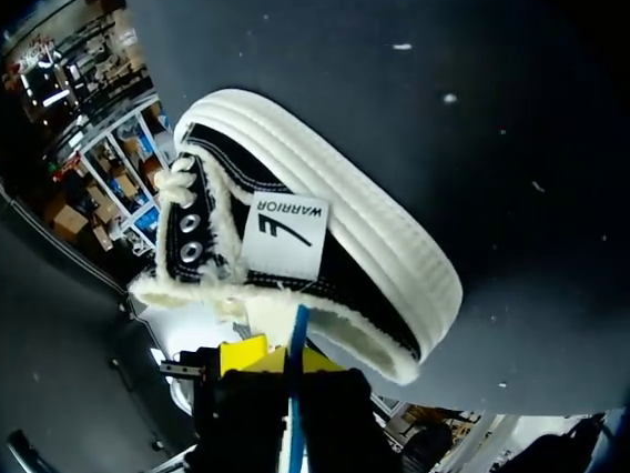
Could you tell me how far apart the white rectangular label at (286, 227) and the shoe at (384, 295) really are in inches? 2.0
The white rectangular label width in inches? 1.3
